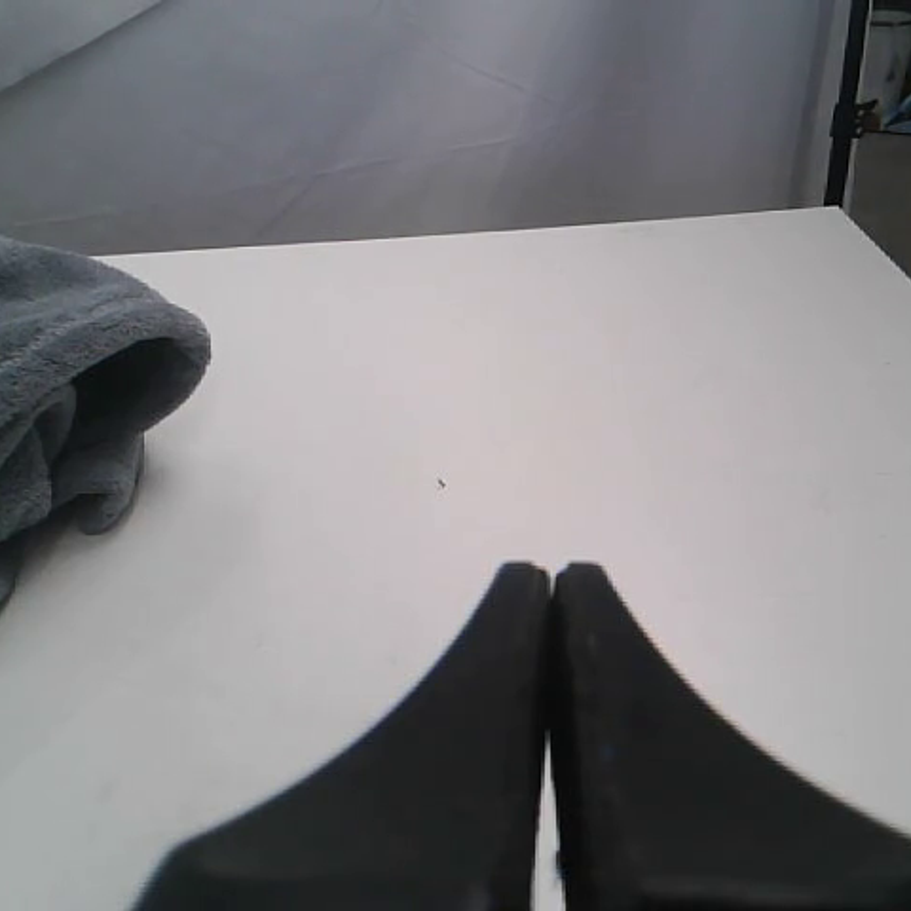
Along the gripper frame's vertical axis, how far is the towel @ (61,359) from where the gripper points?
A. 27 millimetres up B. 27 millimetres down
B. 27 millimetres down
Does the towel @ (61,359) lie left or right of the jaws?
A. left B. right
A. left
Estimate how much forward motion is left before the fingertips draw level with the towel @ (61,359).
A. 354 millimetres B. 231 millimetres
B. 231 millimetres
